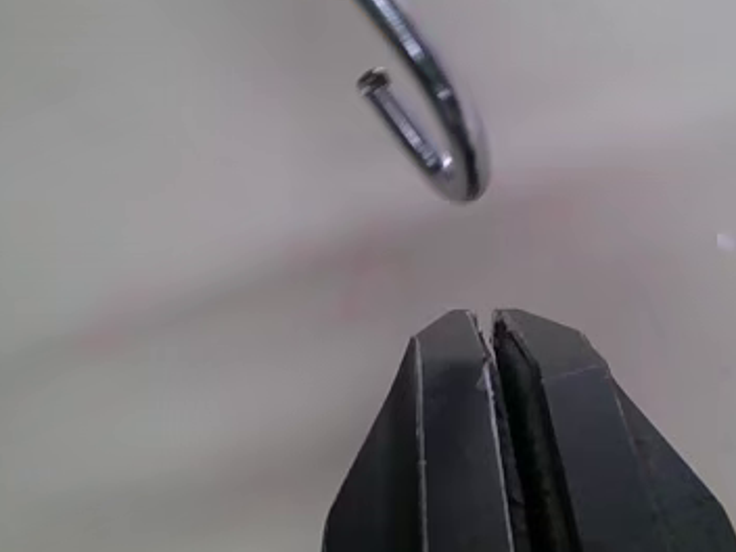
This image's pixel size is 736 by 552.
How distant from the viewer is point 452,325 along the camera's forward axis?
86 millimetres

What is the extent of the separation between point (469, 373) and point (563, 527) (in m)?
0.02

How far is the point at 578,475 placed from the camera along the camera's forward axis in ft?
0.21

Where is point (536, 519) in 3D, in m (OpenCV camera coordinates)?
(0.013, 0.019, 0.065)

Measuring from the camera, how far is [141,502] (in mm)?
142

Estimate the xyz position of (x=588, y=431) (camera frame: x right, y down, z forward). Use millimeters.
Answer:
(18, 13, 67)

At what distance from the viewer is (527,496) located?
0.07m

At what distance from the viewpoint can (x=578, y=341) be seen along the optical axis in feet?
0.26

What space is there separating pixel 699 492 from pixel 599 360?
16 mm

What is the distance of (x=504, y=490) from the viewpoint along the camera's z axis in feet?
0.21

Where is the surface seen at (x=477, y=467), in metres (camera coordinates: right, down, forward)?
(0.009, 0.016, 0.066)

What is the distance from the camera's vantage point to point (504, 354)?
3.20 inches

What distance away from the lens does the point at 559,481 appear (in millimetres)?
64

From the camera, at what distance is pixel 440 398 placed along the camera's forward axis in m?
0.07
